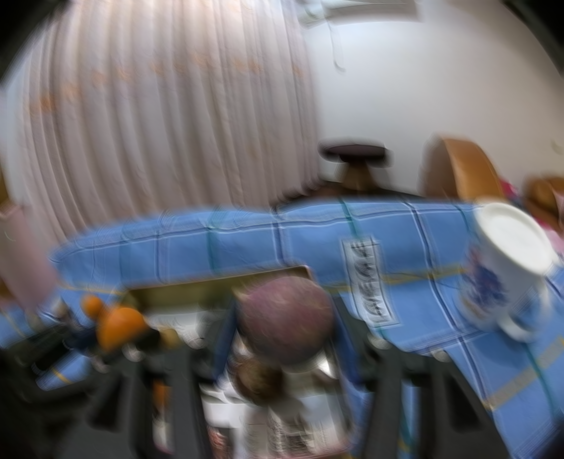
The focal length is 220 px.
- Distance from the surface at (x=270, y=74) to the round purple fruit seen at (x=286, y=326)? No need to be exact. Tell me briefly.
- 1949 mm
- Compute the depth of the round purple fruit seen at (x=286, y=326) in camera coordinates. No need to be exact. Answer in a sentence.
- It's roughly 82 mm from the lens.
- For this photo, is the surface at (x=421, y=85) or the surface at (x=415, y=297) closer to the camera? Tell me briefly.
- Should be the surface at (x=415, y=297).
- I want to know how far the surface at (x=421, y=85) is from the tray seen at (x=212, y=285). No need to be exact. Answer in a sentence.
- I'd say 2341 mm.
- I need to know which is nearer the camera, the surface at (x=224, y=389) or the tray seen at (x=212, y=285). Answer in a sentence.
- It's the surface at (x=224, y=389).
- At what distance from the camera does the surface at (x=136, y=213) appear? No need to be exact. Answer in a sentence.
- I'd say 881 mm.
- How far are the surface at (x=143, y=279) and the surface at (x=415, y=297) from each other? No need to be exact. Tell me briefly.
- Looks like 320 mm.
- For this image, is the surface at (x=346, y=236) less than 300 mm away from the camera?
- yes
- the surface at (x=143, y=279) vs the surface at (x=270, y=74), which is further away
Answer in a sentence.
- The surface at (x=270, y=74) is the farther one.
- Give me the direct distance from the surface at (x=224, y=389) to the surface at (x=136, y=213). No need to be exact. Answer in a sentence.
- They're about 1047 mm apart.
